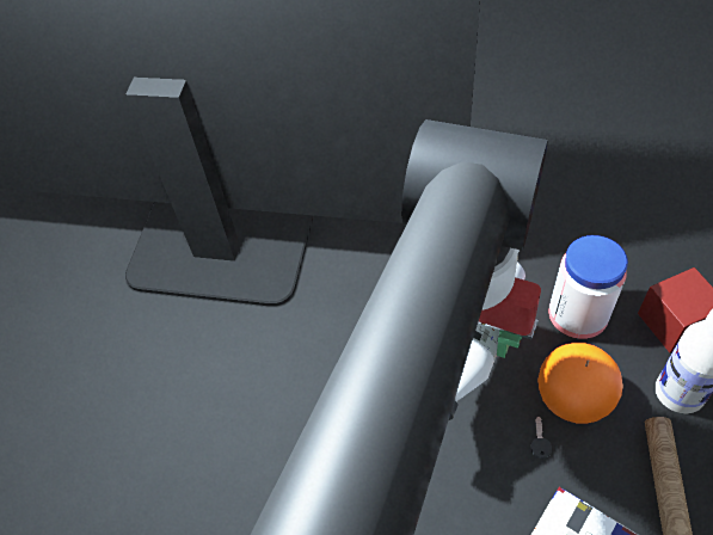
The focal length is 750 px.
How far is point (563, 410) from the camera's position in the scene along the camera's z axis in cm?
75.2

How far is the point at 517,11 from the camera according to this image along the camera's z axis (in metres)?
1.18

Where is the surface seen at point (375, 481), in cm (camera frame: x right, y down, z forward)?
(0.7, 8.3, 28.9)

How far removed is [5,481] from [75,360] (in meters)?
0.15

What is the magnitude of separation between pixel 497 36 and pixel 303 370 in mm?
622

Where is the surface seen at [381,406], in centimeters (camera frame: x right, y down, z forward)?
(1.0, 5.9, 31.7)

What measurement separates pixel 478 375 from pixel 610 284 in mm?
177

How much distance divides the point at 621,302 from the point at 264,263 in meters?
0.42

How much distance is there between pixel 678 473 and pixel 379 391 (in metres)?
0.53

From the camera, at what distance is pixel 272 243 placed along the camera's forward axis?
940 mm

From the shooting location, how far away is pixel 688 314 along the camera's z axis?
79.2 cm

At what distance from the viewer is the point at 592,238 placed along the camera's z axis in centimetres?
78.4

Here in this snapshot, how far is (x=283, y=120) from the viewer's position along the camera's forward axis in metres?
0.75

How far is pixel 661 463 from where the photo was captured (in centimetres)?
73.7

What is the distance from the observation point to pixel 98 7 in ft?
2.19

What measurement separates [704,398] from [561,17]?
0.65 meters

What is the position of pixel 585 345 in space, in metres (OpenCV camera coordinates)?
(0.230, 0.079, 0.767)

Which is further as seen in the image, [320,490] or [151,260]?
[151,260]

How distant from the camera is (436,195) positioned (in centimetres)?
46.8
